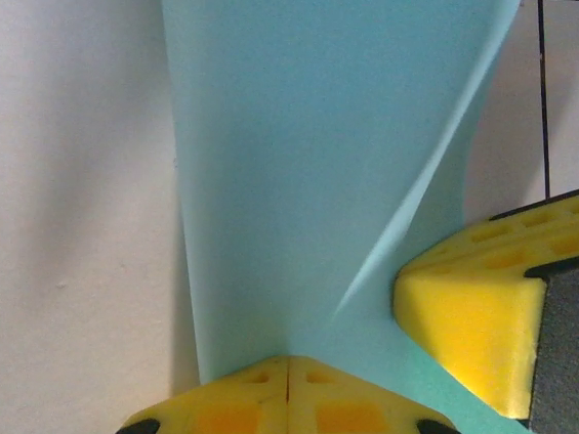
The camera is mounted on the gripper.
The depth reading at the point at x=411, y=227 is 12 centimeters.
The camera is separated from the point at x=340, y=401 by 7 centimeters.
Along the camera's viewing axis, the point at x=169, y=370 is 8 centimeters out.
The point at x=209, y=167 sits 8 centimeters from the camera.
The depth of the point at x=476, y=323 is 9 centimeters.
